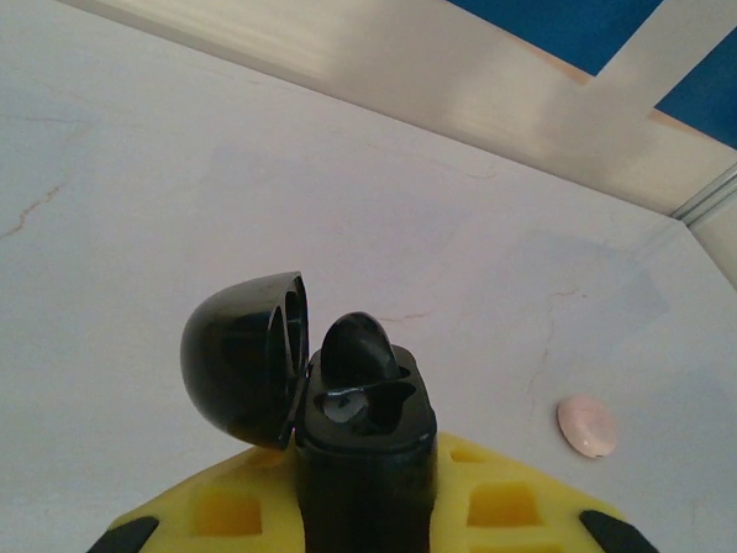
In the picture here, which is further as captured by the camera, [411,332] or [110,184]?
[411,332]

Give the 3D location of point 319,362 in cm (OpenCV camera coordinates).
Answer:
(-0.9, 1.5, 8.5)

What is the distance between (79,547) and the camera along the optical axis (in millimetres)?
196

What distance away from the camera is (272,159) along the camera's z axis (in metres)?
0.42

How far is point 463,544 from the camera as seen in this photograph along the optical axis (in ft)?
0.18

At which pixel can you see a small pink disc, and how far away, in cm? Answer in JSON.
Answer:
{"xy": [587, 426], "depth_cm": 36.4}

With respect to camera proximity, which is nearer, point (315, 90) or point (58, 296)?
point (58, 296)

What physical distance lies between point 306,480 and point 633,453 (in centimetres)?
42.5

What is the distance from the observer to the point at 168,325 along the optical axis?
0.908 ft

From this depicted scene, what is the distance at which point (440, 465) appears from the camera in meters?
0.07

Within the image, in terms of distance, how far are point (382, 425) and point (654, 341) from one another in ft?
1.86

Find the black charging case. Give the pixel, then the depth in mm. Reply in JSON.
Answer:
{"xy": [363, 461], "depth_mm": 60}

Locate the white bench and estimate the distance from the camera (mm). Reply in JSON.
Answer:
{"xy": [152, 196], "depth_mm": 329}

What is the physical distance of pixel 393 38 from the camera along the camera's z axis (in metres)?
0.53

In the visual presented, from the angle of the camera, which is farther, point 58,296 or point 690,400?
point 690,400

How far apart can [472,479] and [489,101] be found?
2.030ft

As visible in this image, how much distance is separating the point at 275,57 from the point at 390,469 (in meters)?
0.53

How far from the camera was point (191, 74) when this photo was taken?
1.438 feet

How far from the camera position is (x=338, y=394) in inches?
2.97

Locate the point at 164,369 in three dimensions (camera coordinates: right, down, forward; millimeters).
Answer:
(-110, 51, 260)
